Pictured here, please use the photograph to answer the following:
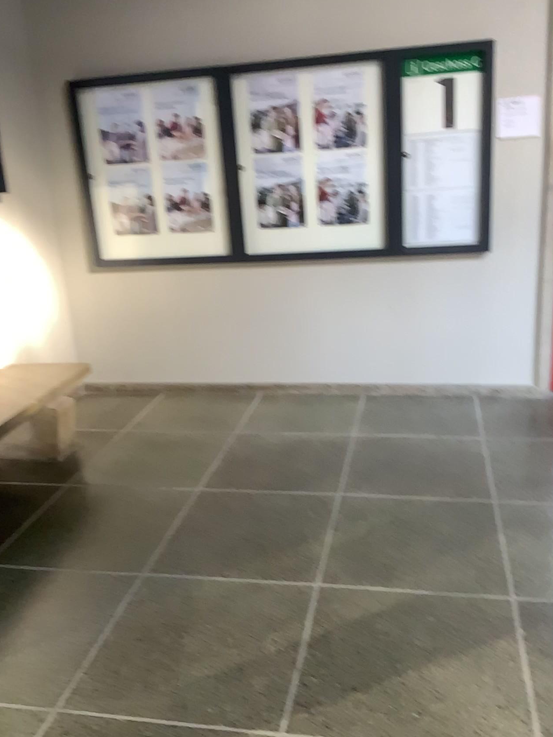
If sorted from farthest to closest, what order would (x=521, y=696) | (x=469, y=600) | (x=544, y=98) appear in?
(x=544, y=98) > (x=469, y=600) > (x=521, y=696)

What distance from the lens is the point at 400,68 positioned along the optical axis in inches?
152

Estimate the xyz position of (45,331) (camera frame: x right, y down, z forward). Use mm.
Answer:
(-1491, -238, 4541)

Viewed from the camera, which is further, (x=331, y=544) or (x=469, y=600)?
(x=331, y=544)

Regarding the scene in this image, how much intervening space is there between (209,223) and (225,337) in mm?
744

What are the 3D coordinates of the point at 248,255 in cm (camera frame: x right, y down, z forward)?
(-17, -70, 437)

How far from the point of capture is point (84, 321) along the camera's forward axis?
4.75 meters

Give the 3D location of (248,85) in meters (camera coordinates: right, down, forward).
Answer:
(-0.16, -1.64, 4.06)

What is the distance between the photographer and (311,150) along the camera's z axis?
162 inches

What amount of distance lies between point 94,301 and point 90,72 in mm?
1420

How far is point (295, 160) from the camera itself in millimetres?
4146

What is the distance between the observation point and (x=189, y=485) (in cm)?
338

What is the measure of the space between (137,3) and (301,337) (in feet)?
7.18

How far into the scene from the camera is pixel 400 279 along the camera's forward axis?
14.0ft

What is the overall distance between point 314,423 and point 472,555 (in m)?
1.48

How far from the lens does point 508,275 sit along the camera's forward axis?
13.5 feet

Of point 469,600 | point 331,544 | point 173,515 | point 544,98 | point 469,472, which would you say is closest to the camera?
point 469,600

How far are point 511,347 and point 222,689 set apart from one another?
112 inches

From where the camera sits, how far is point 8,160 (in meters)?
4.22

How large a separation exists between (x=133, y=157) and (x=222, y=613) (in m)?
2.94

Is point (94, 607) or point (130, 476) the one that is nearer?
point (94, 607)

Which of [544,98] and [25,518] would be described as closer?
[25,518]

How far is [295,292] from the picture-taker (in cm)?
441
